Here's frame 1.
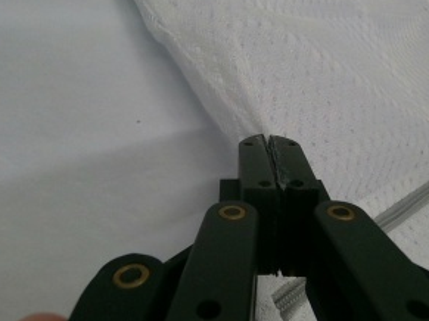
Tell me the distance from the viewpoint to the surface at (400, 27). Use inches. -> 10.1
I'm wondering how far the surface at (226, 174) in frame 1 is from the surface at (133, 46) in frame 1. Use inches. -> 2.9
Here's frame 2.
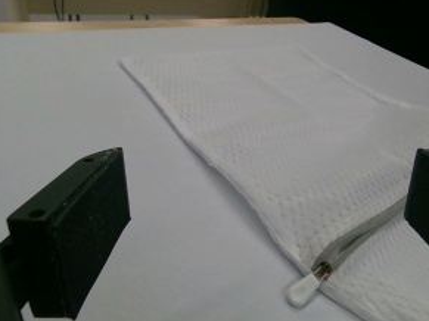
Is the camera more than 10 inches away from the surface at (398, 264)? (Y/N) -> N
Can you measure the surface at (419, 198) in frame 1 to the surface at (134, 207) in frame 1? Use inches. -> 7.0
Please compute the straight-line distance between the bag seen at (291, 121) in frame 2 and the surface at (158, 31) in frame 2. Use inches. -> 10.5
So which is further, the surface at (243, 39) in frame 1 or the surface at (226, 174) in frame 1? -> surface at (243, 39) in frame 1
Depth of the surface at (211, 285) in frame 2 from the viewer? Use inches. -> 7.1
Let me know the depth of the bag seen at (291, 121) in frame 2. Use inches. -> 12.7
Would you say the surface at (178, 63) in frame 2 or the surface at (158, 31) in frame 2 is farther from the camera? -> surface at (158, 31) in frame 2
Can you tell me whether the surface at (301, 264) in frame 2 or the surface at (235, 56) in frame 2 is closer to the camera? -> surface at (301, 264) in frame 2
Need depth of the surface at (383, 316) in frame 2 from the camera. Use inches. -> 6.8
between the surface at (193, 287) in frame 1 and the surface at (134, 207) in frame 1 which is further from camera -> surface at (134, 207) in frame 1
